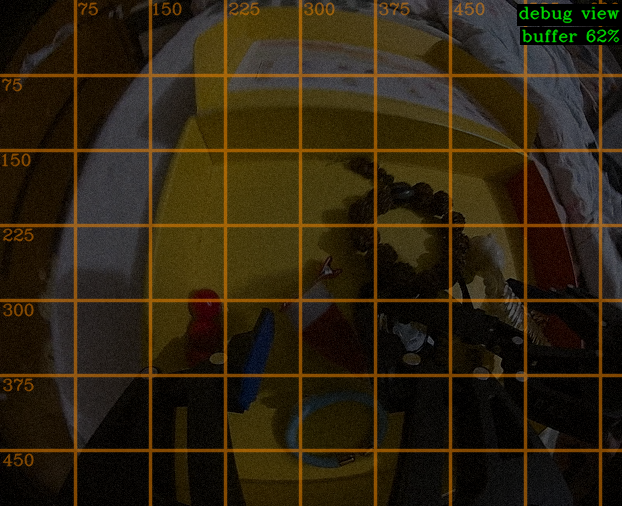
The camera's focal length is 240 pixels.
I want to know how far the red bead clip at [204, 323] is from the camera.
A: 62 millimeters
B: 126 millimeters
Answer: B
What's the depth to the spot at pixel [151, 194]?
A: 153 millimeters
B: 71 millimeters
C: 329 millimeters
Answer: A
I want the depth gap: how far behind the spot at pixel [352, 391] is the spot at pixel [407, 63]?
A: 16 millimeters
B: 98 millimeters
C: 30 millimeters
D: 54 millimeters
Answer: B
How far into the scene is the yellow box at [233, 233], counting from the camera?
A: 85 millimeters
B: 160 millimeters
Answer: B
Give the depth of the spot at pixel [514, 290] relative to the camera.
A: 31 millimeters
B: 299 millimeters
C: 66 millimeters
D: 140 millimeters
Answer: D
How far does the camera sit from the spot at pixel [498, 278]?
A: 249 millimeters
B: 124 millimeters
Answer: B
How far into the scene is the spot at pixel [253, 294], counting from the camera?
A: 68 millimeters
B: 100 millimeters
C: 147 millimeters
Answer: C
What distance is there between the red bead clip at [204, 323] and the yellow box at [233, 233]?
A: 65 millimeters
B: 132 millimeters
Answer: A
